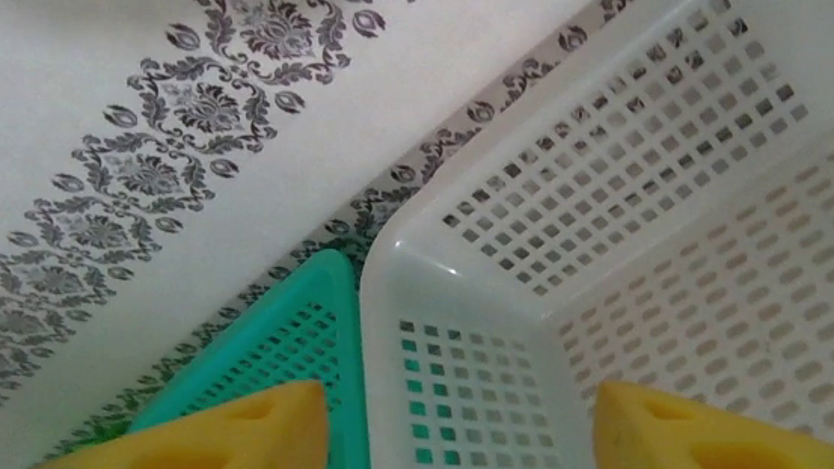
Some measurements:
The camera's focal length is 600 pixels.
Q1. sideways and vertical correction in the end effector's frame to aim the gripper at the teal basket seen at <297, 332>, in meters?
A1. 0.100 meters left / 0.172 meters down.

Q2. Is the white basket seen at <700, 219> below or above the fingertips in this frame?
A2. Above.

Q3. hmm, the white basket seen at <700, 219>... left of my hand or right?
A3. Right.

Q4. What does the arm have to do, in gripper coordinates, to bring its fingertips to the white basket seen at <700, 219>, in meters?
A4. 0.122 meters right / 0.071 meters down / 0.191 meters forward.

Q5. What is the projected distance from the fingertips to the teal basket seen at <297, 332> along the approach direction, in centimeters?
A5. Approx. 22.7 centimeters.

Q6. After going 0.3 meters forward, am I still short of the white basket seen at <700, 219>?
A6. Nope.

